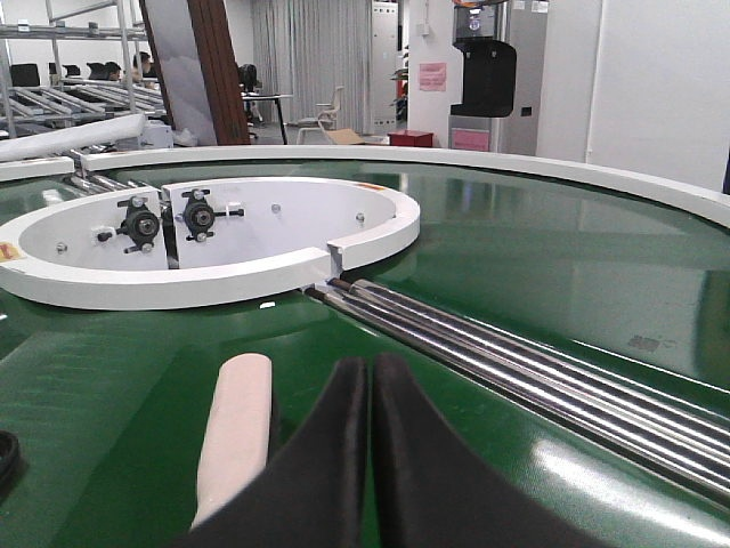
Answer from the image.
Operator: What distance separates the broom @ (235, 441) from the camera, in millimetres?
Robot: 316 millimetres
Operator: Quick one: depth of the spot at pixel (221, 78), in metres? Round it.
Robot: 1.99 metres
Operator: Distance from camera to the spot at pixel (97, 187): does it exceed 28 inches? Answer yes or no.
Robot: yes
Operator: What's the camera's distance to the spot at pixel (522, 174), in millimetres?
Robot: 1389 millimetres
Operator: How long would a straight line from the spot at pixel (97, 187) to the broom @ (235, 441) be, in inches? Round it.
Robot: 45 inches
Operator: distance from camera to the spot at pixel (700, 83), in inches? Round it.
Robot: 114 inches
